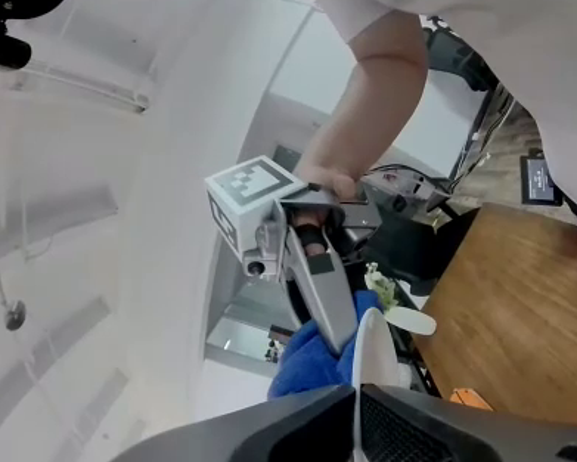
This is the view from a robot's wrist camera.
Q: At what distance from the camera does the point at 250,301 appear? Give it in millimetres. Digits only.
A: 4941
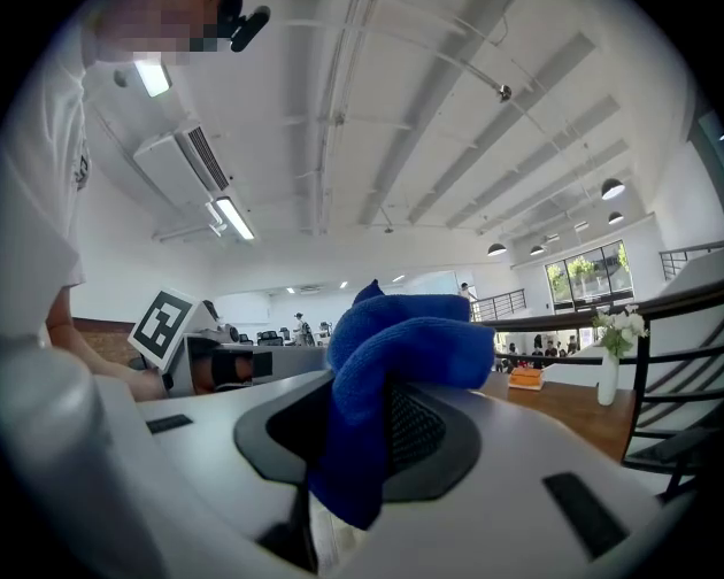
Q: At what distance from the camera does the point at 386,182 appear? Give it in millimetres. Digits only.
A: 3076
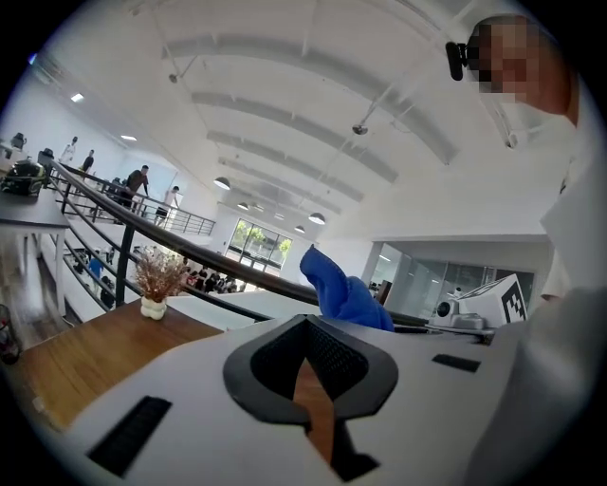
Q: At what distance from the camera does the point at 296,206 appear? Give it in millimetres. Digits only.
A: 6755
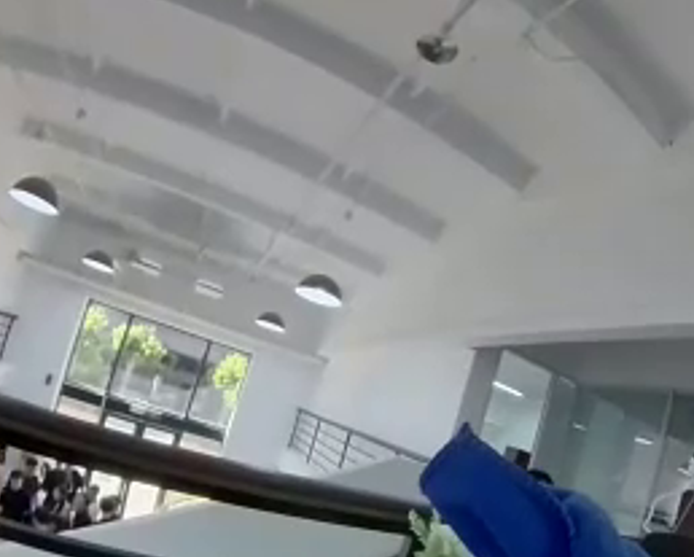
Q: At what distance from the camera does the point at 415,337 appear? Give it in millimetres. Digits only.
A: 4633
